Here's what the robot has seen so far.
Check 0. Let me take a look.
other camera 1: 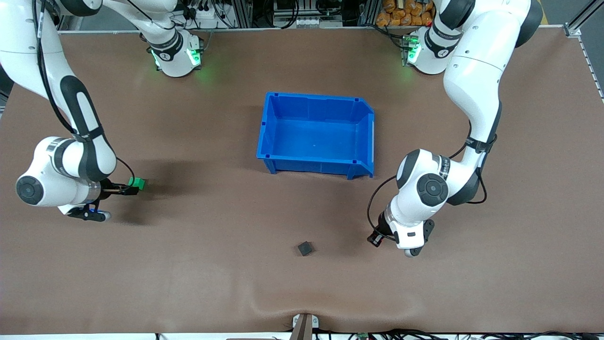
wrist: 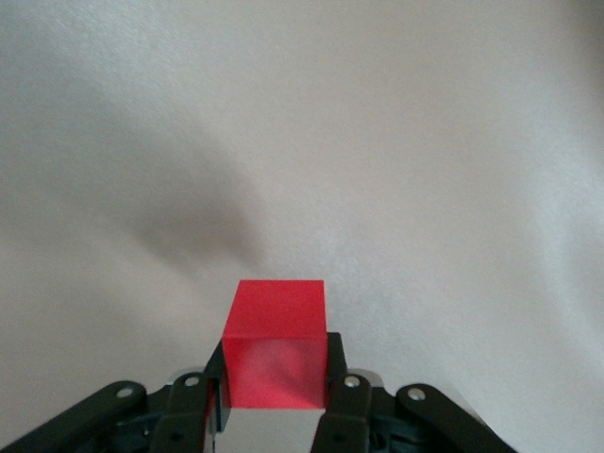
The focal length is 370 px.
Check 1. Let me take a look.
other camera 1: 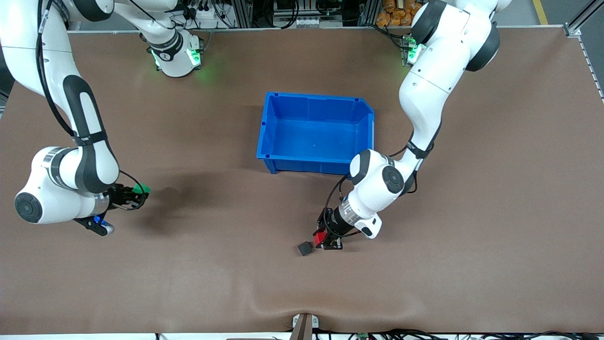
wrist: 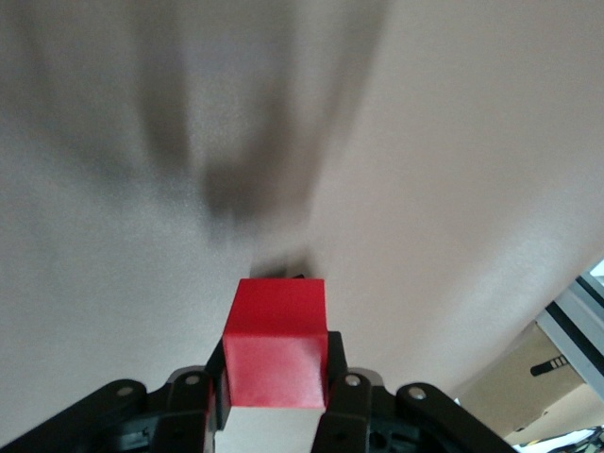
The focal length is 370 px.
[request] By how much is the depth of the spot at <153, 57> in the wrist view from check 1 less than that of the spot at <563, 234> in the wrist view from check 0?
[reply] 14.5 cm
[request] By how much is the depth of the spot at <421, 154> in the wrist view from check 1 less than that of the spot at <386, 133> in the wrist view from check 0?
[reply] 5.2 cm
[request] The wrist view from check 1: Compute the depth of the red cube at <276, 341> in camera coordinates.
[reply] 12.3 cm
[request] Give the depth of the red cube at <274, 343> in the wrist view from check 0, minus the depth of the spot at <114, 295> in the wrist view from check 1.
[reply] -5.7 cm
